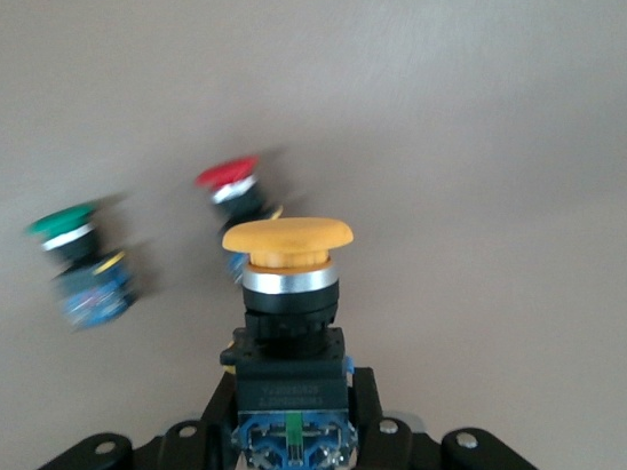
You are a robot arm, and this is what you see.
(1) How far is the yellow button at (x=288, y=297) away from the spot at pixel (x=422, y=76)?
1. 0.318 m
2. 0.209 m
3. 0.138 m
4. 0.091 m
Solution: 2
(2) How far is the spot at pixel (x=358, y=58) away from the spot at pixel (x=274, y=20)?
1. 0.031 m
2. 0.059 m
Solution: 2
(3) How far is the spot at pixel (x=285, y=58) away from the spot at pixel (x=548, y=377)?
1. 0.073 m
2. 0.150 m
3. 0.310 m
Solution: 3
